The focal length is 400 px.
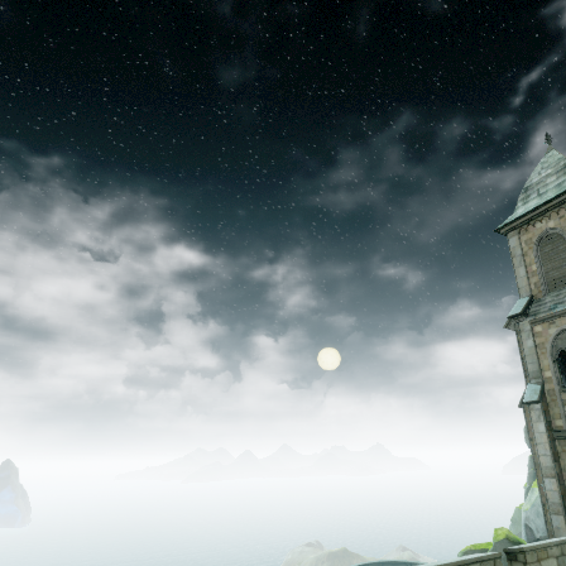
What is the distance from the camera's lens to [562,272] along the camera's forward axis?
2129 cm

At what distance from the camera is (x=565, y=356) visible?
78.0 feet

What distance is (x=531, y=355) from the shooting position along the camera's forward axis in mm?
21000

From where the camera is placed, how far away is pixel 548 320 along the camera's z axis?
806 inches

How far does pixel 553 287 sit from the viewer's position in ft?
70.7

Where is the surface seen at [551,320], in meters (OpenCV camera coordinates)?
(14.28, 2.07, 20.39)

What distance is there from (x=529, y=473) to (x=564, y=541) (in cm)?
5714

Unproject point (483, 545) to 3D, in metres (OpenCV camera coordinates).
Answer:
(13.90, 18.26, 25.40)

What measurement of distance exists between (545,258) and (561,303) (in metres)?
3.34

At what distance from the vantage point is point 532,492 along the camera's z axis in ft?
83.0

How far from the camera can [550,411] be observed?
19.5 metres

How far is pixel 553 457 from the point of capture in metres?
18.4

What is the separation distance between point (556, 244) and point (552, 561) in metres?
18.0

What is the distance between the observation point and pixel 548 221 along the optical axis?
2262 centimetres

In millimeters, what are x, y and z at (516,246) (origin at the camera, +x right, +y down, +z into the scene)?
(14343, -2066, 24160)

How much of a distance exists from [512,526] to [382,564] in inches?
799

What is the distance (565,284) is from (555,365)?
452 cm
